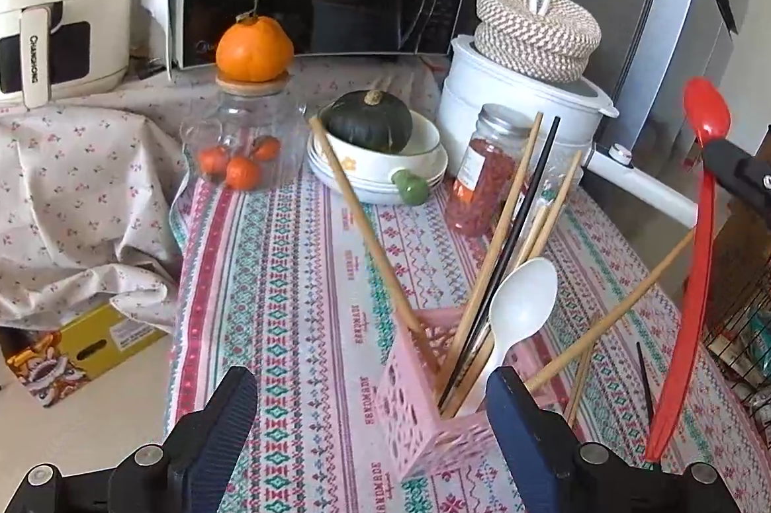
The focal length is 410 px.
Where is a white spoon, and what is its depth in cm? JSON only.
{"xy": [521, 304], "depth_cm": 22.6}
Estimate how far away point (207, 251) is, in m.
0.375
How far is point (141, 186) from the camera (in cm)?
46.8
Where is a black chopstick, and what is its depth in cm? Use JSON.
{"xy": [519, 218], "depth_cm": 23.1}
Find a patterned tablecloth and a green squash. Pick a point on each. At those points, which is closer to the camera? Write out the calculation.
Patterned tablecloth: at (319, 483), depth ≈ 24.4 cm
Green squash: at (373, 127), depth ≈ 43.4 cm
Compare the depths: 24.4 < 43.4
Closer to the camera: patterned tablecloth
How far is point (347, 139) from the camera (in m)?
0.439
